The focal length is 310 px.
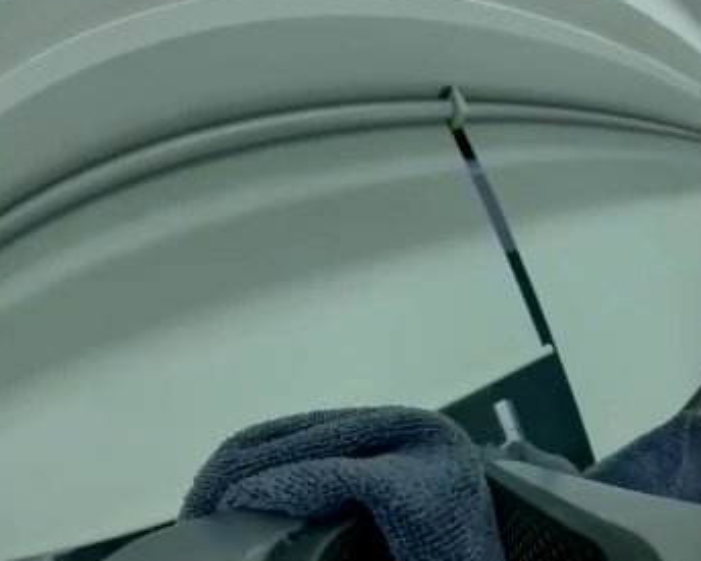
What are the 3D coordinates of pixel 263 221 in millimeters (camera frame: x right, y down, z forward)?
(-149, -101, 545)

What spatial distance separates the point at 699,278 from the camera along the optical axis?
2.050 ft

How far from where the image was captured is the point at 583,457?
45.9cm

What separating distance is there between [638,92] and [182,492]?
1.53 m

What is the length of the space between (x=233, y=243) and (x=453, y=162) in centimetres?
46.0

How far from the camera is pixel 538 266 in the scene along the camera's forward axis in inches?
22.48

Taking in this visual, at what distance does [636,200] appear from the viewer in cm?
66.8

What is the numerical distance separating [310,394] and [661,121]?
1.62 meters

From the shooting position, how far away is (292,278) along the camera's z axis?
0.52 meters

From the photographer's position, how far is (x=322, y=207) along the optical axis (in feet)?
1.84

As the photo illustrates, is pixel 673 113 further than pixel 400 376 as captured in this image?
Yes

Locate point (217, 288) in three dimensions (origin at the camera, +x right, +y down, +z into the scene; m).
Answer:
(-0.215, 0.011, 0.507)

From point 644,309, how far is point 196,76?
1098 mm

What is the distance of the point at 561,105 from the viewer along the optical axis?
69.9cm

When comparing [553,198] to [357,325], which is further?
[553,198]

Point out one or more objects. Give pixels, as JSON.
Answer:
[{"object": "cloth", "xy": [380, 478]}]

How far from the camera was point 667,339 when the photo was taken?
54.9cm

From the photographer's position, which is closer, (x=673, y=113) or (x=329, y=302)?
(x=329, y=302)
